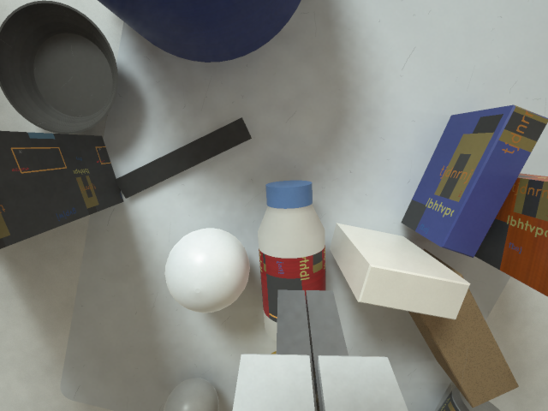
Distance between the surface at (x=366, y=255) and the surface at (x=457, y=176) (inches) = 3.0 inches
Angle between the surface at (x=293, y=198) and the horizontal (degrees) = 6°
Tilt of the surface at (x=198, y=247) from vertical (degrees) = 37°
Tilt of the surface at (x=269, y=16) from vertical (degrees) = 0°
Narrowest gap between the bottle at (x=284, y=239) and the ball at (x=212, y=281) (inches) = 0.3 inches
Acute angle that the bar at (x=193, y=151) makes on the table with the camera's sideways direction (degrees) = 25°
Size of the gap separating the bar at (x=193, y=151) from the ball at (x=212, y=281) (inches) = 1.7 inches
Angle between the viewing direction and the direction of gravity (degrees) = 13°
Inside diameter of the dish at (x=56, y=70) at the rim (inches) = 2.8 inches
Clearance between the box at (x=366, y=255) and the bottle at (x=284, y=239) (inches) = 0.3 inches
